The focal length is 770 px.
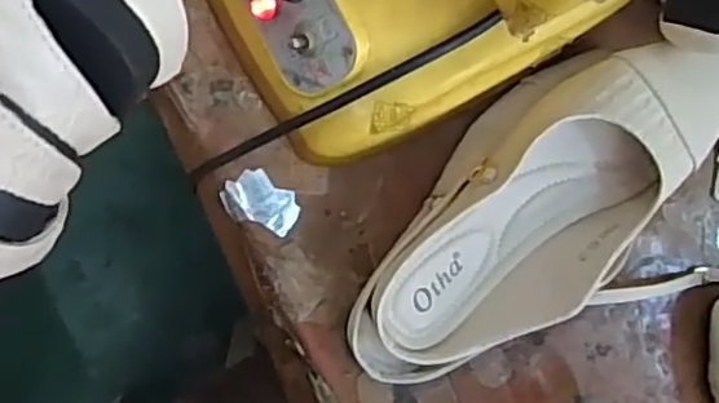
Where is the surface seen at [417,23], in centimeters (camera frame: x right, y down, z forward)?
(2.8, -8.7, 37.5)

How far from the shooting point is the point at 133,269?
1.12 metres

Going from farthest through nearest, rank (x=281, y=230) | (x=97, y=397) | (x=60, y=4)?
(x=97, y=397) > (x=281, y=230) > (x=60, y=4)

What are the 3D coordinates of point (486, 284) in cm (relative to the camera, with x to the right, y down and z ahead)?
(7.1, 4.6, 42.8)

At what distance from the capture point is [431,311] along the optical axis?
1.385ft

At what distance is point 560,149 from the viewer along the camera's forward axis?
42.0cm

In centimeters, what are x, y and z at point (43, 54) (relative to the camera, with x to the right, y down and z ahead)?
(-8.1, -3.8, 19.8)

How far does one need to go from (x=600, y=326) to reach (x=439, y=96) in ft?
0.62

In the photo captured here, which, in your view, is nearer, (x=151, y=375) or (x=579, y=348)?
(x=579, y=348)

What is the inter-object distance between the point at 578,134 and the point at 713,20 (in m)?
0.09

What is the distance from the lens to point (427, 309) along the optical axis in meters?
0.42

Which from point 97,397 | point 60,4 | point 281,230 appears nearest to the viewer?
point 60,4

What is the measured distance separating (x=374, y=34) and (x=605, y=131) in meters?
0.14

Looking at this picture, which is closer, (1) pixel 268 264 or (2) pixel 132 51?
(2) pixel 132 51

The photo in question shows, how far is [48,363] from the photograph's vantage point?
3.602ft

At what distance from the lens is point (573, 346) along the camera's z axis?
470 millimetres

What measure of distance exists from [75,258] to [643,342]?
84.8cm

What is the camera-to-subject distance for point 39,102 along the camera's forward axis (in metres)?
0.20

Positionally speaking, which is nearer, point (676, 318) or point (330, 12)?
point (330, 12)

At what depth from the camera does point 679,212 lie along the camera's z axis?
1.580ft

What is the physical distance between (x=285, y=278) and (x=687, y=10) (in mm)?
253

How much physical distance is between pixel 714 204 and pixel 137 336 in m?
0.86

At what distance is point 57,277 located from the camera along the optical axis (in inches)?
43.00
